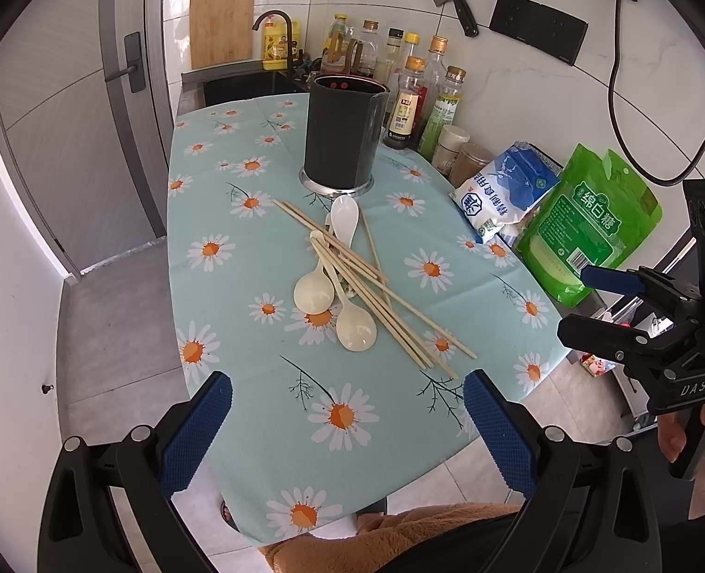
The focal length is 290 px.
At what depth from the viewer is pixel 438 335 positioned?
303 millimetres

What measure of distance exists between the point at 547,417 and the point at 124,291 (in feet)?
7.662

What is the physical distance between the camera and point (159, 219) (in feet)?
4.225

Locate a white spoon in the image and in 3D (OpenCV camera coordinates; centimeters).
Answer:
(345,217), at (-0.8, -8.9, 36.5)

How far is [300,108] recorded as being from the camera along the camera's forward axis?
2.065 ft

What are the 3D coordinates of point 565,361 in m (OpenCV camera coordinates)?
(1.269, 0.439, 1.326)

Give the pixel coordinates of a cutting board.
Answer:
(221, 24)

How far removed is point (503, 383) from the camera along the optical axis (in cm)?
27.7

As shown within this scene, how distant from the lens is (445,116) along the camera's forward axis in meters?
0.455

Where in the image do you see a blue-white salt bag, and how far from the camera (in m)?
(502, 187), 0.392 m

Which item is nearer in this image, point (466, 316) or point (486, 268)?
point (466, 316)

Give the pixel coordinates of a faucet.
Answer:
(290,40)

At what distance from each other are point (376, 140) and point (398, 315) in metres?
0.250

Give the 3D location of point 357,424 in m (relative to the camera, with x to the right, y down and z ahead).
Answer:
(0.005, 0.123, 0.237)

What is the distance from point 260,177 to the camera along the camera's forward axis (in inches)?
16.77

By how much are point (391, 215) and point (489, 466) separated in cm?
120.1

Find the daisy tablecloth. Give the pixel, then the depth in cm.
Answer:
(237,205), 37.8 cm

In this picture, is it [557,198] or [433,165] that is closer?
[557,198]

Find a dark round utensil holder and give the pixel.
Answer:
(343, 131)

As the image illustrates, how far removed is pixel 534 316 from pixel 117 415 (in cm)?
148.9

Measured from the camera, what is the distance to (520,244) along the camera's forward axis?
40.7cm

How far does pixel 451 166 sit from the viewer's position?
47.9cm

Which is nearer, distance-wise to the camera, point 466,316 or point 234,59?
point 466,316
